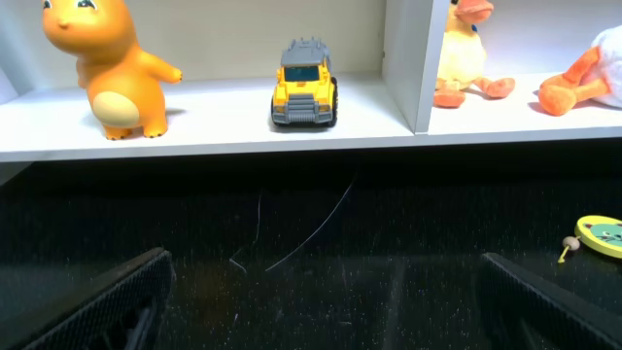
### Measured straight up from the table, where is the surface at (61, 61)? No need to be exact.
Its height is 5in.

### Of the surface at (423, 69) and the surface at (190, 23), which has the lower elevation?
The surface at (423, 69) is lower.

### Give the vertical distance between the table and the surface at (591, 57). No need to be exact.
Its height is 6in.

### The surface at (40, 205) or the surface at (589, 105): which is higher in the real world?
It's the surface at (589, 105).

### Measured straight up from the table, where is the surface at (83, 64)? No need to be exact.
Its height is 7in.

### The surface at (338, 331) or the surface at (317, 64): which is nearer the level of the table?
The surface at (338, 331) is lower.

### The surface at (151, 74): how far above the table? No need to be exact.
It's 6in up.

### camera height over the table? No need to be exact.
The camera is at 9in.

